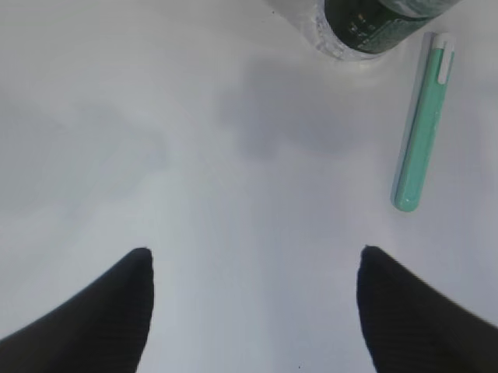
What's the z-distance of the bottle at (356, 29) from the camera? About 218 mm.
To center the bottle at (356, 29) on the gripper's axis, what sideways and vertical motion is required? 57 mm right, 74 mm up.
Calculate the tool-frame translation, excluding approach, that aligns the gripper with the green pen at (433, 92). 124 mm right, 32 mm up.
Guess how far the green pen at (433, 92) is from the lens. About 268 mm.
